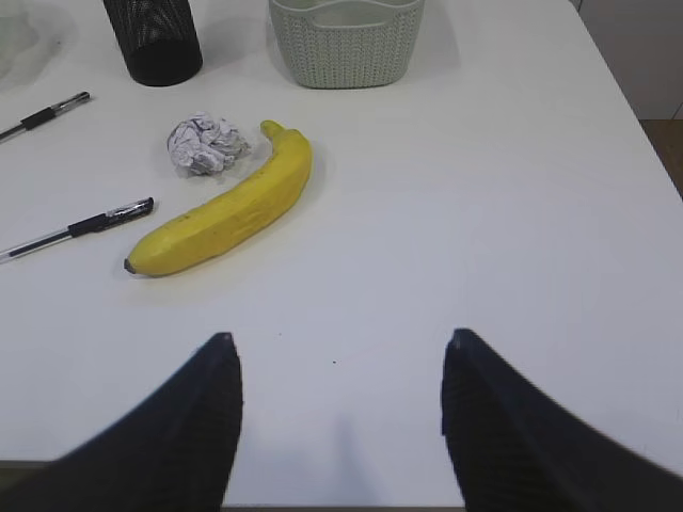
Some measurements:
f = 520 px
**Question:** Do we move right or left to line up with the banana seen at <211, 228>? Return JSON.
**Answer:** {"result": "left"}

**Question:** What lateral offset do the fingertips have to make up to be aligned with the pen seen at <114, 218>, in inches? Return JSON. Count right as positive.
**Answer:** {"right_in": -7.0}

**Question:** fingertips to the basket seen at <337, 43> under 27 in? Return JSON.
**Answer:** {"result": true}

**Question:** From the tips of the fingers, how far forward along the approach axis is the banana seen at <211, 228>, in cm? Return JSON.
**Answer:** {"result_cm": 26.0}

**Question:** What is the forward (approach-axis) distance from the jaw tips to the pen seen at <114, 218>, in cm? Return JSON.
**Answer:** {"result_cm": 30.3}

